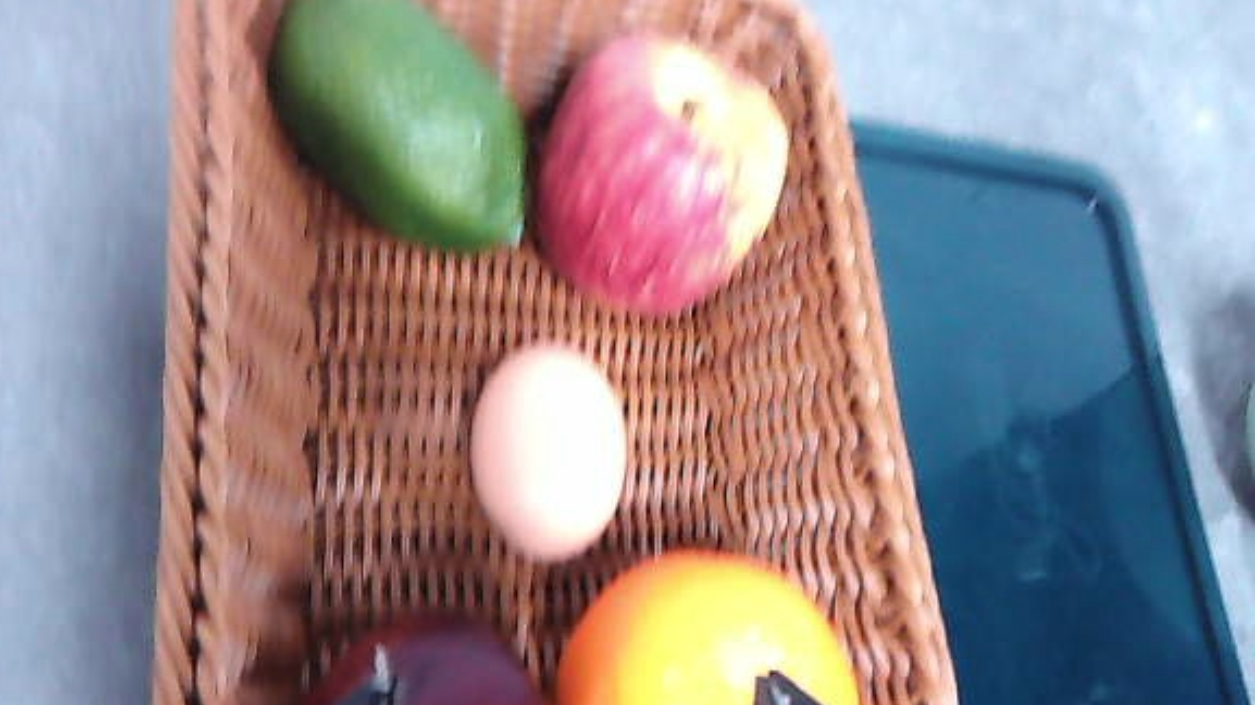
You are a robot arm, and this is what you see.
In reality, the red apple at 662,164 is 6.7 centimetres wide.
At full length, the tan egg measures close to 6.0 centimetres.
The green fruit at 381,96 has a width of 5.3 centimetres.
